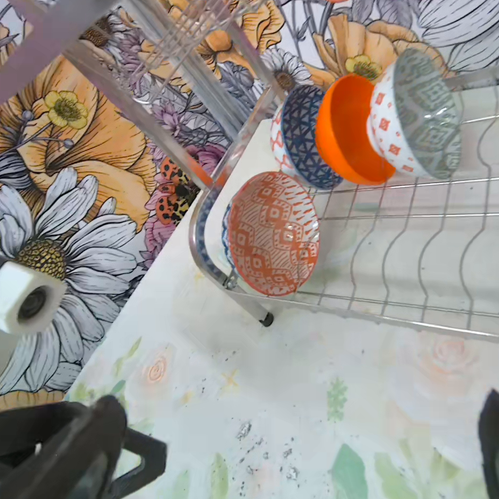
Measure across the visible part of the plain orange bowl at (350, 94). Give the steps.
Physical size ≈ 10.4 cm
Edges: (336, 81), (362, 184)
Apparent size = sqrt((362 - 336)^2 + (184 - 81)^2) = 106 px
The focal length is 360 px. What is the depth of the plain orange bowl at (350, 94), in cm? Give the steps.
Distance = focal length * physical size / apparent size = 360 * 10.4 / 106 = 35.3 cm
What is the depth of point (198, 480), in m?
0.36
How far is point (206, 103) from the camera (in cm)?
78.8
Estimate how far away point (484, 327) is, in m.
0.30
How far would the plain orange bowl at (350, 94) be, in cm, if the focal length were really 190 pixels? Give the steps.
Distance = focal length * physical size / apparent size = 190 * 10.4 / 106 = 18.6 cm
